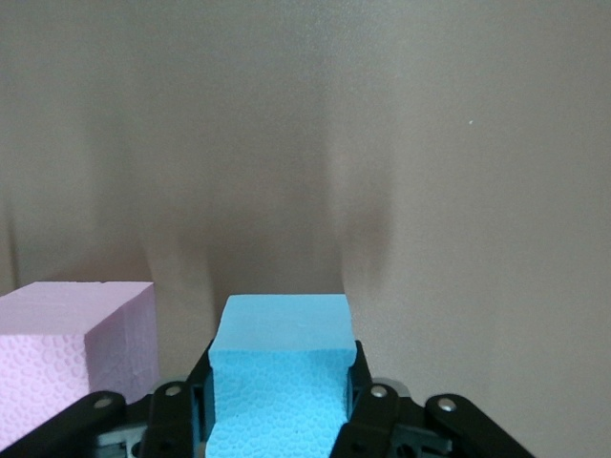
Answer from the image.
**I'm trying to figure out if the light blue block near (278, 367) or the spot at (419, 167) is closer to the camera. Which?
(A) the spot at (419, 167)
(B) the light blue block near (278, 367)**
B

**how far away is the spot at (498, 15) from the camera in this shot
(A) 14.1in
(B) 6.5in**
B

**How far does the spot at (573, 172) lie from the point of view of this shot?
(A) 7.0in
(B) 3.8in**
A

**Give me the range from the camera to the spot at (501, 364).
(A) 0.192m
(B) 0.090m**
A

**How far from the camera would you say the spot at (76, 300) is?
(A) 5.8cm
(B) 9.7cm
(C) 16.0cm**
C

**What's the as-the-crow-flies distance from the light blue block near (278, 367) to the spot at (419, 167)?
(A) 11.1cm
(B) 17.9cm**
A

